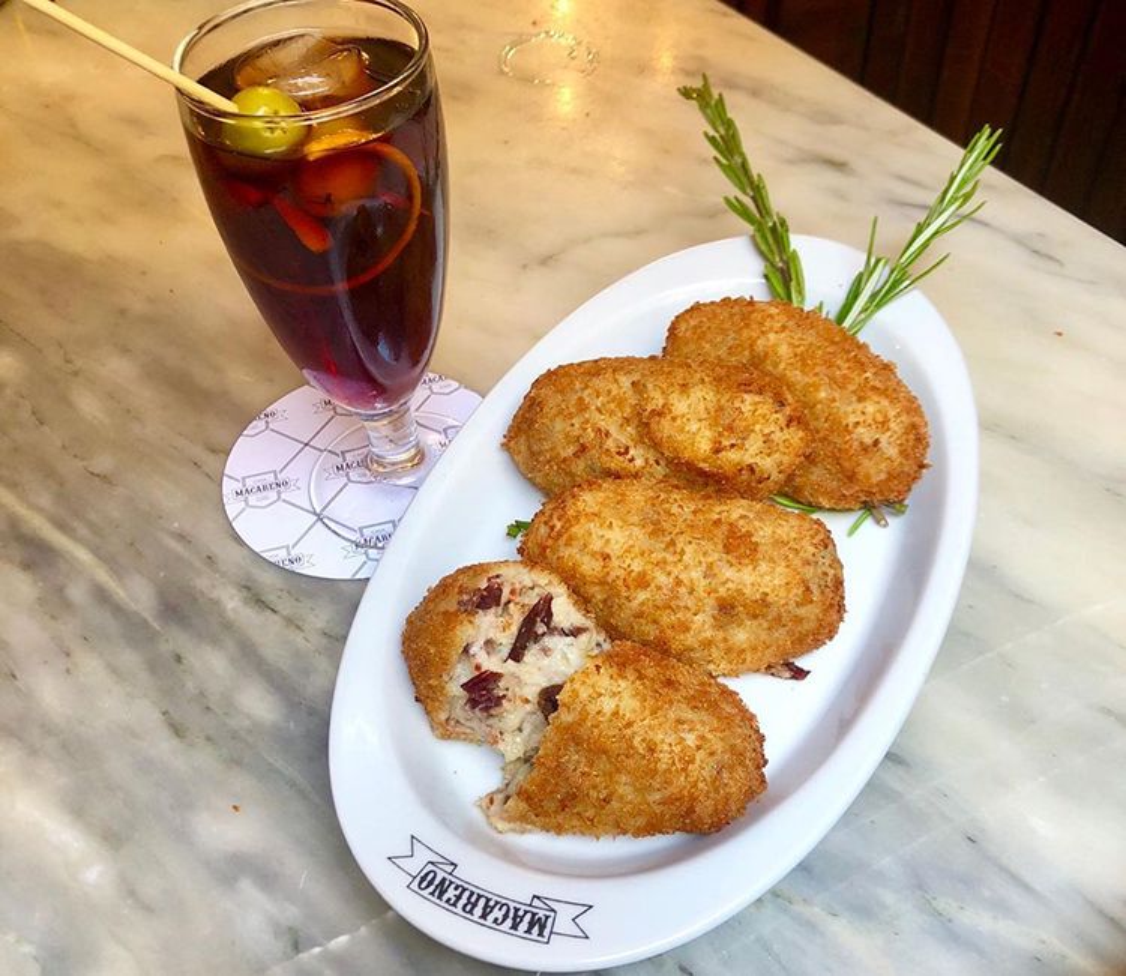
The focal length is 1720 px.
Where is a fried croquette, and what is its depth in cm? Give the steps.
Pixel: (694, 569)
Endpoints: (529, 527), (841, 611)
Apparent size = √((841 - 529)² + (611 - 527)²) = 323 px
Actual size ≈ 8.6 cm
Distance from the camera = focal length × actual size / apparent size = 1720 × 8.6 / 323 = 45.8 cm
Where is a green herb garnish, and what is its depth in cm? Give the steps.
Pixel: (749, 195)
Endpoints: (701, 81), (800, 304)
Apparent size = √((800 - 701)² + (304 - 81)²) = 244 px
Actual size ≈ 7.6 cm
Distance from the camera = focal length × actual size / apparent size = 1720 × 7.6 / 244 = 53.6 cm
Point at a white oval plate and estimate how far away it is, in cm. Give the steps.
Pixel: (797, 718)
Endpoints: (419, 922), (942, 322)
Apparent size = √((942 - 419)² + (922 - 322)²) = 796 px
Actual size ≈ 20.0 cm
Distance from the camera = focal length × actual size / apparent size = 1720 × 20.0 / 796 = 43.2 cm
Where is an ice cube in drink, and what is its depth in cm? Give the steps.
Pixel: (308, 71)
Endpoints: (237, 66), (374, 80)
Apparent size = √((374 - 237)² + (80 - 66)²) = 138 px
Actual size ≈ 3.5 cm
Distance from the camera = focal length × actual size / apparent size = 1720 × 3.5 / 138 = 43.6 cm
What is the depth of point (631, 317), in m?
0.530
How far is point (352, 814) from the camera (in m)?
0.409
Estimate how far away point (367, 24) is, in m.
0.454
